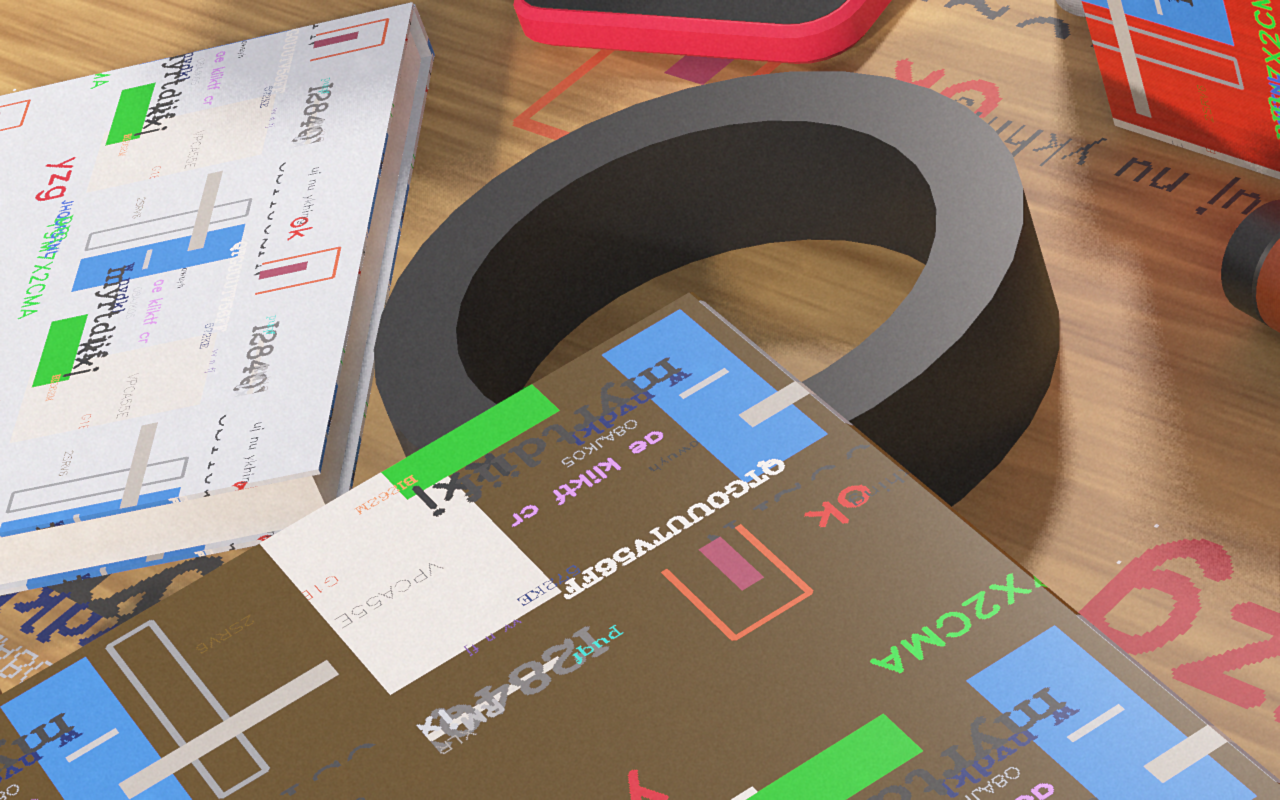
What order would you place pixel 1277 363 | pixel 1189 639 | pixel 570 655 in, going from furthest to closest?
1. pixel 1277 363
2. pixel 1189 639
3. pixel 570 655

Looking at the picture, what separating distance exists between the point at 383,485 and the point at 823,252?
136mm

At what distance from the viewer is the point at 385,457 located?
0.604 meters

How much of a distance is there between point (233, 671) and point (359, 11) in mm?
267

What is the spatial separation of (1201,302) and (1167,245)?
17 millimetres

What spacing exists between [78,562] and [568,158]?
101 mm

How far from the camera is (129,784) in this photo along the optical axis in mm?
464

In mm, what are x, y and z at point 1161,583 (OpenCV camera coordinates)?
(72, 25, 526)

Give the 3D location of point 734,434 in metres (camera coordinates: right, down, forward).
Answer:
(0.012, 0.004, 0.483)

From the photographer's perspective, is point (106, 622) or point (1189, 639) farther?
point (106, 622)

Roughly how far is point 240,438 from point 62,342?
0.053m

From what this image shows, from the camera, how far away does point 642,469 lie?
48.3 centimetres

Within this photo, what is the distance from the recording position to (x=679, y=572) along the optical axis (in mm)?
465

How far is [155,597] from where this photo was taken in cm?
59.3

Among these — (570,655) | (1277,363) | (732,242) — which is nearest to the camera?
(570,655)

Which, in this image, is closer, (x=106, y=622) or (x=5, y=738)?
(x=5, y=738)

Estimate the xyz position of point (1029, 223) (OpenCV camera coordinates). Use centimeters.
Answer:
(5.8, -2.6, 56.7)

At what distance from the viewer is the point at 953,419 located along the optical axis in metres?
0.547

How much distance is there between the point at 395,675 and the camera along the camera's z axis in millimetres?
465

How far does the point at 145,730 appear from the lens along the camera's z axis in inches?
18.56

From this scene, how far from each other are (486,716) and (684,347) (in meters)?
0.069

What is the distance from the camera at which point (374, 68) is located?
0.676 metres

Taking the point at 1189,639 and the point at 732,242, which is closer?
the point at 1189,639
